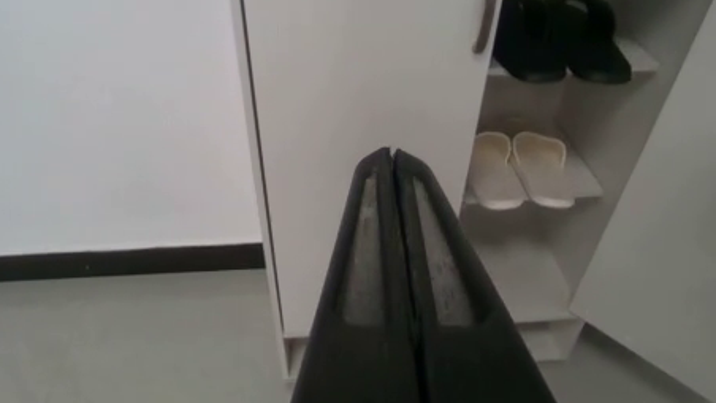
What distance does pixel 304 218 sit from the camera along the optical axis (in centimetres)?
61.2

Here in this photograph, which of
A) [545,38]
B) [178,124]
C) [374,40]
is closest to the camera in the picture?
[374,40]

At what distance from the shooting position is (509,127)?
85.6cm

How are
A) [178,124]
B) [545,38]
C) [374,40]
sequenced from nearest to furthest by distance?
[374,40] → [545,38] → [178,124]

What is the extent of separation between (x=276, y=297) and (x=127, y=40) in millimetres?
418

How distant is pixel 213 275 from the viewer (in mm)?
1032

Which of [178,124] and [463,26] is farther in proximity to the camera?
[178,124]

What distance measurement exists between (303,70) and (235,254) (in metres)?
0.609

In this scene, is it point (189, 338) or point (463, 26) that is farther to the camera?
point (189, 338)

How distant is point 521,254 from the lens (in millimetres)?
930

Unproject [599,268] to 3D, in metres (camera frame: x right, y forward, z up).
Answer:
(0.349, 0.756, -0.097)

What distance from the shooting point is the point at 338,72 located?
0.488 m

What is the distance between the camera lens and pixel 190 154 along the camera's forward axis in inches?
33.92

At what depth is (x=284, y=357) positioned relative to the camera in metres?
0.821

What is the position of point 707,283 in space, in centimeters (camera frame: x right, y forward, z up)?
(44.3, 66.3, -10.3)

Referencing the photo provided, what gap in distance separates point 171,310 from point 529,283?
651mm

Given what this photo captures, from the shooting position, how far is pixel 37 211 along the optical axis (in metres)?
0.905

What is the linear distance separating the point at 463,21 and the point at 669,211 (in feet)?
1.254

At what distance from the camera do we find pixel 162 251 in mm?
990

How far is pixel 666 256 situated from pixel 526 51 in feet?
1.084

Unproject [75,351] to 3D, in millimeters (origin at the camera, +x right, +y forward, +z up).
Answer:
(-502, 919, -266)

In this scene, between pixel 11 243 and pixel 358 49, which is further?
pixel 11 243

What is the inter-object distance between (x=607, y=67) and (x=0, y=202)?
3.151ft
